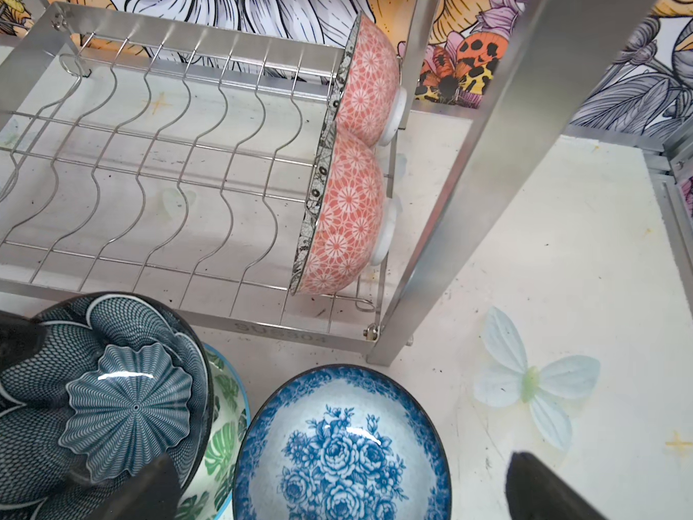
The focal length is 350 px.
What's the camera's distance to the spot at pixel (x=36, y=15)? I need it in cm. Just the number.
35.9
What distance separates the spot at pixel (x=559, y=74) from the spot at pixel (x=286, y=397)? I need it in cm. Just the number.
19.5
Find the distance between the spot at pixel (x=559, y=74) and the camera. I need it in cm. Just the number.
7.7
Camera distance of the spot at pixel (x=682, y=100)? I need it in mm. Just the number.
424
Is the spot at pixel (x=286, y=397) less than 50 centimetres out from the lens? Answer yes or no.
Yes
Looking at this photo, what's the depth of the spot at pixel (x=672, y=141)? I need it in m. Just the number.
0.457
